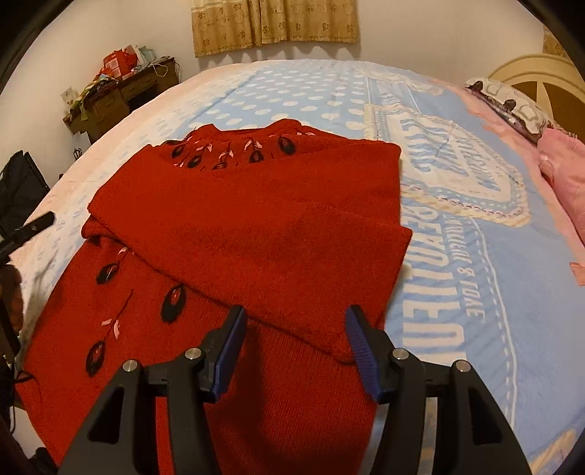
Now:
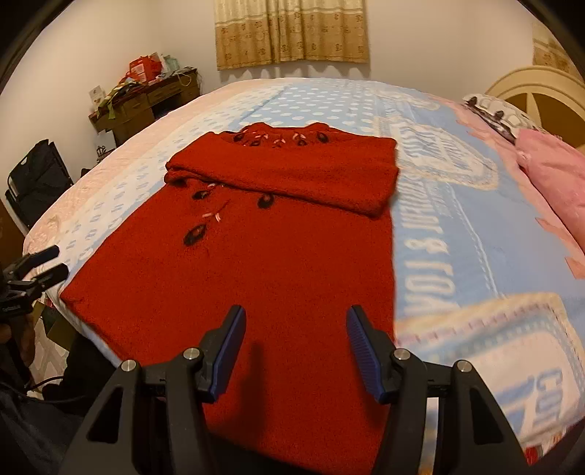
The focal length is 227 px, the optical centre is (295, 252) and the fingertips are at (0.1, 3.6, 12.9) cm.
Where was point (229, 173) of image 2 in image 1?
[146, 229]
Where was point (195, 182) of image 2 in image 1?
[108, 244]
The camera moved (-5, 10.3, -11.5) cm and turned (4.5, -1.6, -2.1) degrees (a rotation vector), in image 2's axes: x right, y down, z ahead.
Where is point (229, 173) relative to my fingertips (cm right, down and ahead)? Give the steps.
In image 1: (146, 229)
Lens distortion: too large to triangulate
Depth by eye ≈ 29.6 cm
Right of the camera ≈ -9.2 cm
Down from the camera ≈ -11.1 cm
Offset = (right, down, depth) − fingertips = (-9.2, -11.1, 29.6) − (0.1, 3.6, 12.9) = (-9.3, -14.7, 16.7) cm
Would the fingertips close on that exact spot? no
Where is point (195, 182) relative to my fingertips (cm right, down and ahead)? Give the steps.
In image 1: (108, 244)
Lens distortion: too large to triangulate
Depth by eye ≈ 30.4 cm
Right of the camera ≈ -14.9 cm
Down from the camera ≈ -10.4 cm
Offset = (right, down, depth) − fingertips = (-14.9, -10.4, 30.4) − (0.1, 3.6, 12.9) = (-15.0, -14.0, 17.5) cm
Would the fingertips close on that exact spot? no
